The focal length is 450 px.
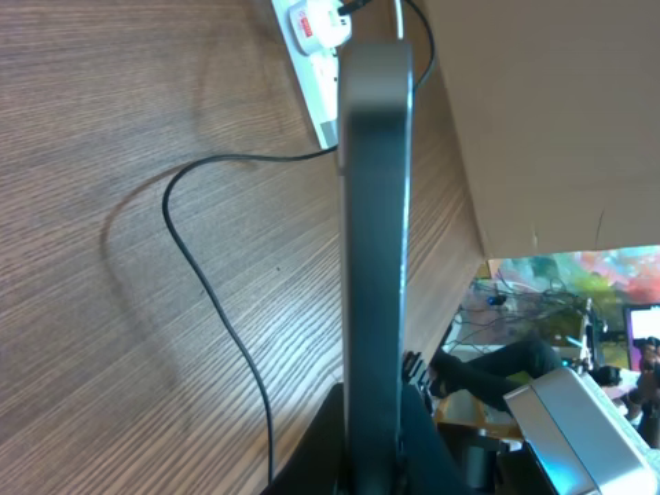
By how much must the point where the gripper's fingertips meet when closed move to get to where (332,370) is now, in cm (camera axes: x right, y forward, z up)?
(-0.6, 40.5, -10.3)

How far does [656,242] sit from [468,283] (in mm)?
341

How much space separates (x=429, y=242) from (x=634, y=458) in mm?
622

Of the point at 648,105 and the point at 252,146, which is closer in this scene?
the point at 252,146

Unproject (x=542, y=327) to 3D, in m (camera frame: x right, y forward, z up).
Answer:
(1.067, 2.138, -0.405)

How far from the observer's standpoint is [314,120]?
50.1cm

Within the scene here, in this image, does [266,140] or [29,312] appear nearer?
[29,312]

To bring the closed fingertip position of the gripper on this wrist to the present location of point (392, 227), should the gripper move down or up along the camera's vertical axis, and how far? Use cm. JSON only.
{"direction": "up", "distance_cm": 3.6}

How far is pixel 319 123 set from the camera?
1.633ft

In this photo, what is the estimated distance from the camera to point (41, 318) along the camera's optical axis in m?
0.29

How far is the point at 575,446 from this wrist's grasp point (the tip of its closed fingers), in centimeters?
6.6

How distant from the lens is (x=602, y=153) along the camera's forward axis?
707 millimetres

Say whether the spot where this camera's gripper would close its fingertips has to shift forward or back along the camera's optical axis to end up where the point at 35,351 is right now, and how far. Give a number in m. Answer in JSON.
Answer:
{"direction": "forward", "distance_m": 0.187}

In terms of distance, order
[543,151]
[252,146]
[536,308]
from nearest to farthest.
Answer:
[252,146], [543,151], [536,308]

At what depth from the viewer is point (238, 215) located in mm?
411

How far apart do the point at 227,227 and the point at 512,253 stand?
0.69 meters

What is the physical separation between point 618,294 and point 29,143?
2.55 metres

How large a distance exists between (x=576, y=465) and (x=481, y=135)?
2.547 ft

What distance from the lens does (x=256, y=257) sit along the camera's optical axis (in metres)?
0.42

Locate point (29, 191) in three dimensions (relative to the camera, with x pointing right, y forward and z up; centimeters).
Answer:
(-18.0, 28.6, 3.4)

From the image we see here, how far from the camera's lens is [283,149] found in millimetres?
462

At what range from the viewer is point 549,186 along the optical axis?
2.582ft

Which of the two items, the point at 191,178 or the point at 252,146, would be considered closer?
the point at 191,178

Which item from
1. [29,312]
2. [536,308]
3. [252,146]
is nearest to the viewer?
[29,312]

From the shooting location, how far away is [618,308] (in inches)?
84.59

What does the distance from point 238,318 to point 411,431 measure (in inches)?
13.69

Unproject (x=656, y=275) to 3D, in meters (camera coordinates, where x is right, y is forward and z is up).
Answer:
(1.628, 2.055, -0.141)
